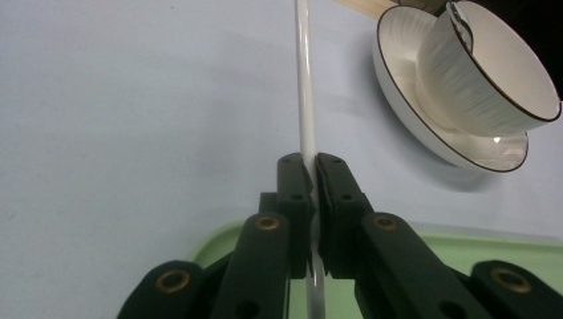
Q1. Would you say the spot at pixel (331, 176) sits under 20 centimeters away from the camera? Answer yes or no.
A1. yes

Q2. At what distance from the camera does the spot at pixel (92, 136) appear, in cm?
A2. About 14.0 centimeters from the camera.

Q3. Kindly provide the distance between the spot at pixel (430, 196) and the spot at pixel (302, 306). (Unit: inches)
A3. Straight line: 5.8 inches.

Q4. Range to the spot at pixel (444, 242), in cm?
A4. Approximately 19.8 centimeters.

